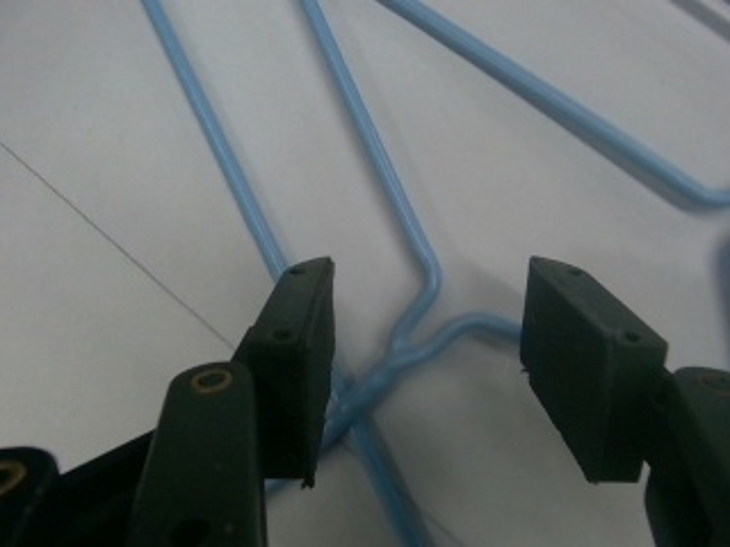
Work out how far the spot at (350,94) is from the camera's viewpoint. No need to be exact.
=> 0.13 metres
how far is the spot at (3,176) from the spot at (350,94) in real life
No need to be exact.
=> 0.10 metres
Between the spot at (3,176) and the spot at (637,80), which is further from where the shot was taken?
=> the spot at (3,176)
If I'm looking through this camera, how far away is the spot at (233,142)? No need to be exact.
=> 0.13 metres
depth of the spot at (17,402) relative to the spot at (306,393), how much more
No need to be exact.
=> 0.06 metres
